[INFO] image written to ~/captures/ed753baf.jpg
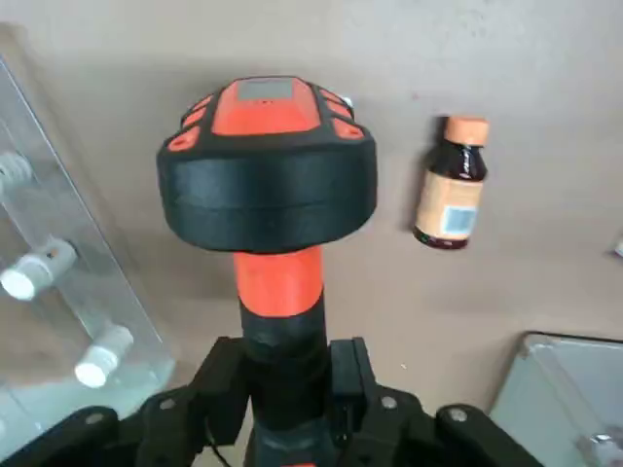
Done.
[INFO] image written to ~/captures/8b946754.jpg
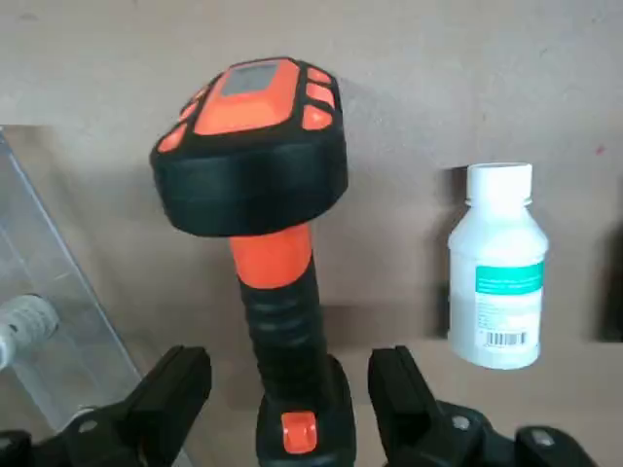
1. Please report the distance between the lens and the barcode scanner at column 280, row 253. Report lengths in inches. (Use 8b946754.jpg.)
5.3
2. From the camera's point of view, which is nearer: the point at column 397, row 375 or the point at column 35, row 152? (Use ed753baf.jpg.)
point at column 35, row 152
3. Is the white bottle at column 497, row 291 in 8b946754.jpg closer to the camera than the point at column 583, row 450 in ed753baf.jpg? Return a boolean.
True
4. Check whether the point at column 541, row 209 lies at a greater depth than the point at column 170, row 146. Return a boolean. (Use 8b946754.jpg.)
True
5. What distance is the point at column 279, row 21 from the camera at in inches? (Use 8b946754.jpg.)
7.4
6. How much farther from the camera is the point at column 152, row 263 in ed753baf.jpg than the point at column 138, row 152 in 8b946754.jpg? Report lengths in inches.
6.2
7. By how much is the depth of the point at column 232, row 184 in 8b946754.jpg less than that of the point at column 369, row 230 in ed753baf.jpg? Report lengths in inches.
8.9
